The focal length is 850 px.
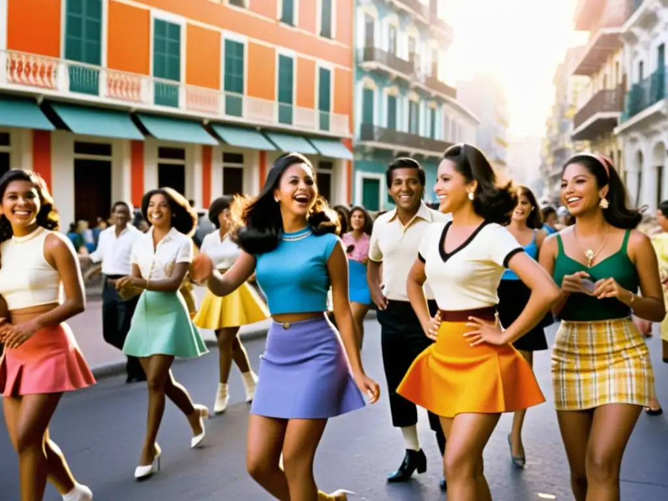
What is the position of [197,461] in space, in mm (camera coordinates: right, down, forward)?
(-979, 1512, 6082)

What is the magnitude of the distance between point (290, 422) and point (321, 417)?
0.14 meters

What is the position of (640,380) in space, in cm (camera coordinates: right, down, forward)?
(140, 60, 388)

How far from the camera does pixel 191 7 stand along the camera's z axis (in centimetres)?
2530

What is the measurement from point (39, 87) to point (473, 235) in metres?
18.2

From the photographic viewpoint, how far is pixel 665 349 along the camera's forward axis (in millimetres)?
7961

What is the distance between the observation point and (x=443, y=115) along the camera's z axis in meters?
47.6

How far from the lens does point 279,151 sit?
29.8 metres

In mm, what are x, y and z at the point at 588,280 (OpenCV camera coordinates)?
(1182, 141, 3938)

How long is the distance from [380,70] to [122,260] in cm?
2867

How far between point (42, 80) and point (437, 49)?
95.9ft

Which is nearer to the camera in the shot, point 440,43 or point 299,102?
point 299,102

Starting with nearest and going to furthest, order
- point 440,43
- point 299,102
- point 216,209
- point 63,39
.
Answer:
point 216,209 < point 63,39 < point 299,102 < point 440,43

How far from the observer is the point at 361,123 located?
35312mm

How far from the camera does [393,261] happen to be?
573 centimetres

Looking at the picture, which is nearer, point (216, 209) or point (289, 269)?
point (289, 269)

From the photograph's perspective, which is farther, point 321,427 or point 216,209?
point 216,209

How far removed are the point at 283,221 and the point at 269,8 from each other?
26.1 m

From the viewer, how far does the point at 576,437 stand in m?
4.05

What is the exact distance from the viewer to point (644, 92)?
2855 cm

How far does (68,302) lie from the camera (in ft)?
14.6

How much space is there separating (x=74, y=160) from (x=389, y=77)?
1920 centimetres

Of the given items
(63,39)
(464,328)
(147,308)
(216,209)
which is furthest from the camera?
(63,39)
